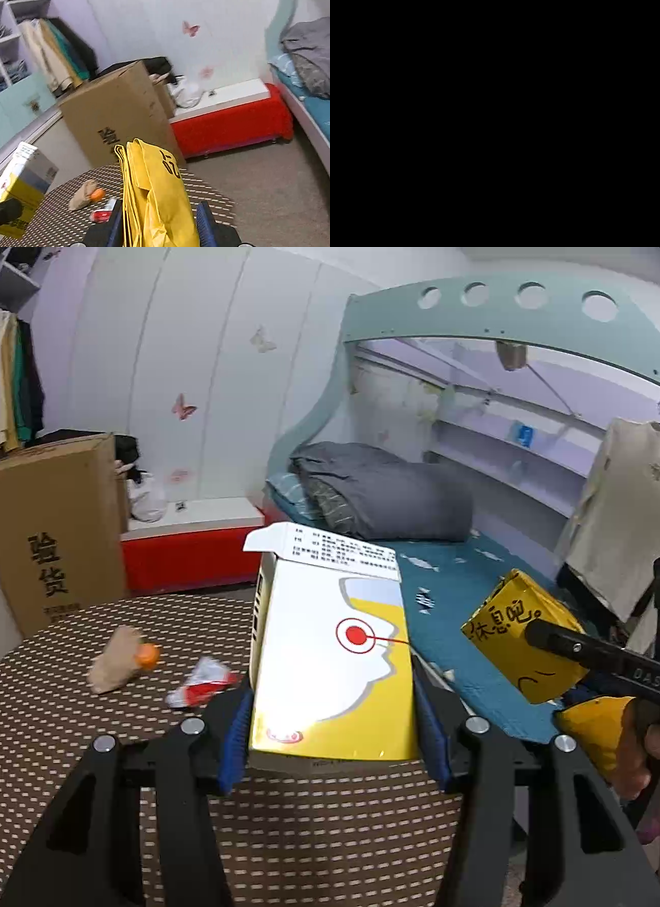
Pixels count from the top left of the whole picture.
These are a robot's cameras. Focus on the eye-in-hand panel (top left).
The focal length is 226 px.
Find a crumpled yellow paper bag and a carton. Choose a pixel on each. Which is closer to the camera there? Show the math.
Crumpled yellow paper bag: at (158, 225), depth ≈ 8.9 cm
Carton: at (23, 181), depth ≈ 17.5 cm
Depths: 8.9 < 17.5
Closer to the camera: crumpled yellow paper bag
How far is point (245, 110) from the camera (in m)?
1.316
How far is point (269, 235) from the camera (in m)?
0.918
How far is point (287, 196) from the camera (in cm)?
104.6
